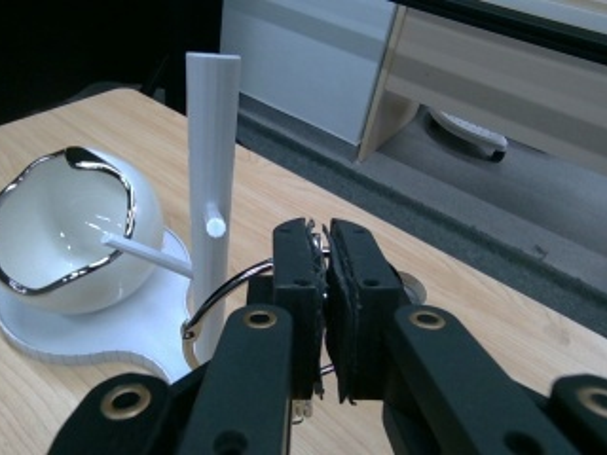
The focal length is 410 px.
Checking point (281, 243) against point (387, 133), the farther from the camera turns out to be point (387, 133).
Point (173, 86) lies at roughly 5.3 ft from the camera.
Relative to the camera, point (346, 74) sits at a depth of 5.1 ft.
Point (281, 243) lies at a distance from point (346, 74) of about 5.2 ft.
